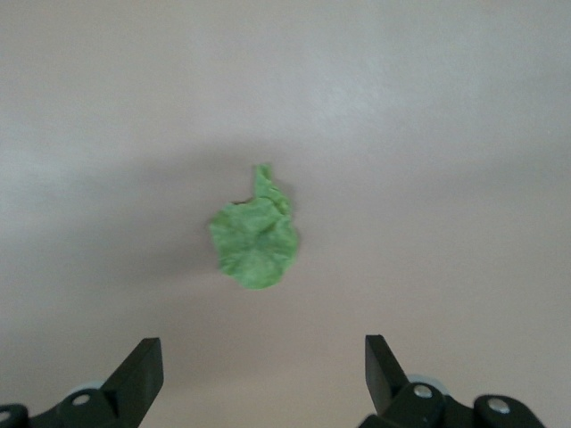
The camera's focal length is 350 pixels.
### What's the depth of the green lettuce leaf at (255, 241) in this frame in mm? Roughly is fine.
413

